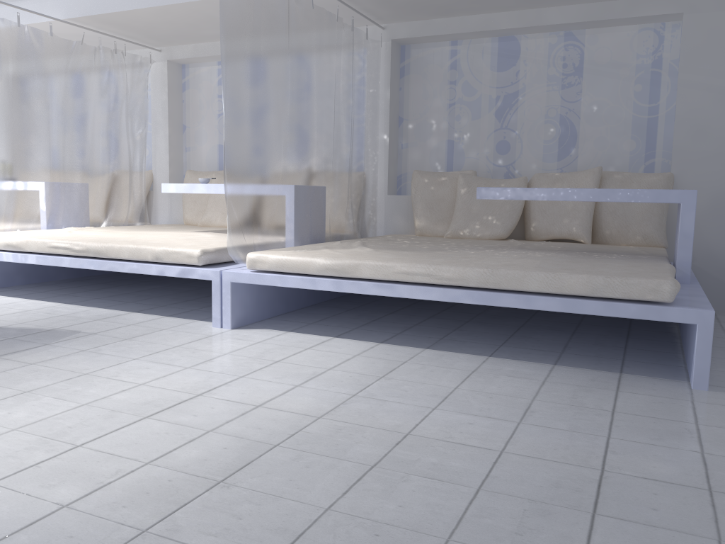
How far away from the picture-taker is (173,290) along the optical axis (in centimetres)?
446

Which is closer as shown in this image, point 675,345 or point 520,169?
point 675,345

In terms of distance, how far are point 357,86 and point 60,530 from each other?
372 centimetres

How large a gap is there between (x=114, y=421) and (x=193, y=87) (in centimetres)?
460

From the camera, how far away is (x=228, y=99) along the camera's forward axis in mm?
3143

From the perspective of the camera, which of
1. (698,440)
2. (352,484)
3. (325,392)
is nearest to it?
(352,484)

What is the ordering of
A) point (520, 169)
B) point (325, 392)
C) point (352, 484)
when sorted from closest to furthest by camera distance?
point (352, 484)
point (325, 392)
point (520, 169)

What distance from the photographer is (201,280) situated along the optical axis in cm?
496

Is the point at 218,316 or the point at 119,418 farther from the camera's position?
the point at 218,316

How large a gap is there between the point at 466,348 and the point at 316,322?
35.5 inches

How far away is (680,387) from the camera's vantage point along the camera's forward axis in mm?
2362

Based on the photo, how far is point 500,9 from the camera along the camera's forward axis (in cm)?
438

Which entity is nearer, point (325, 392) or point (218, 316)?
point (325, 392)

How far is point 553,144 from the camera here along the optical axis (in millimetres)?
4579

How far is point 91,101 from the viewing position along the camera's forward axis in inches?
199

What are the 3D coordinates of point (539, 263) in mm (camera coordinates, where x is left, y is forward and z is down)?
(-795, 2816, -40)

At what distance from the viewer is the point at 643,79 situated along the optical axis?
14.1 ft

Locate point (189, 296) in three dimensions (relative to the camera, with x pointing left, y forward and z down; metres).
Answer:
(1.16, 4.20, 0.16)

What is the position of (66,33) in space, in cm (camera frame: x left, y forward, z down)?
(249, 530, -201)

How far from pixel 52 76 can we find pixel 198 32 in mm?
1193

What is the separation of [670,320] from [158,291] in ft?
10.8

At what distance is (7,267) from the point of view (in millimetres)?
4451

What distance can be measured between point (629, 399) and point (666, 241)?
7.17 feet
